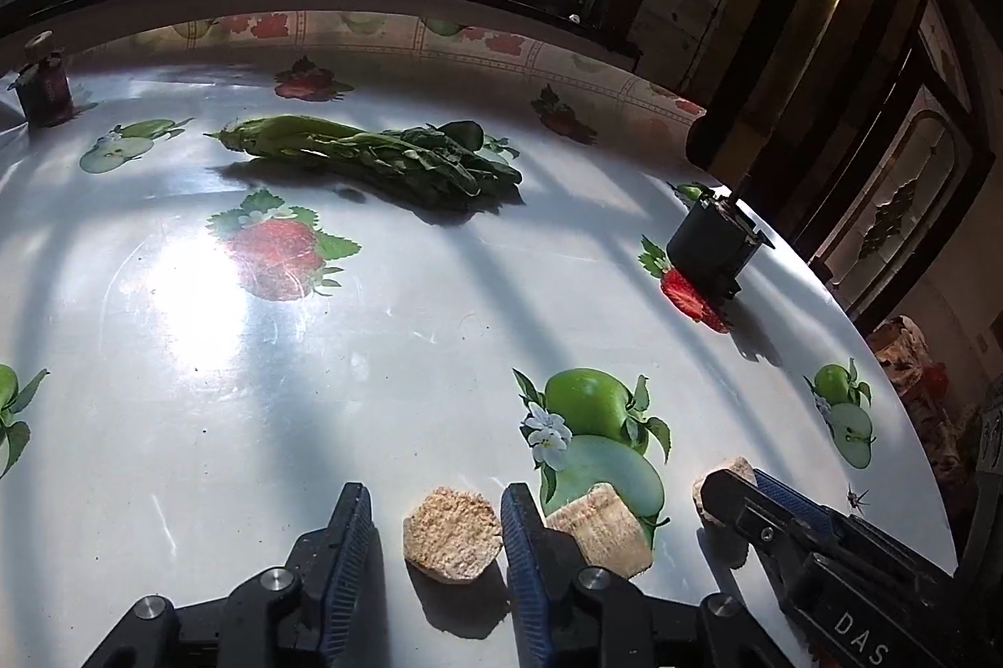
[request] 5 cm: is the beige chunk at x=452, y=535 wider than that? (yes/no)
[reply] no
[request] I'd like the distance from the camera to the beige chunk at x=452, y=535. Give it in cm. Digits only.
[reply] 11.4
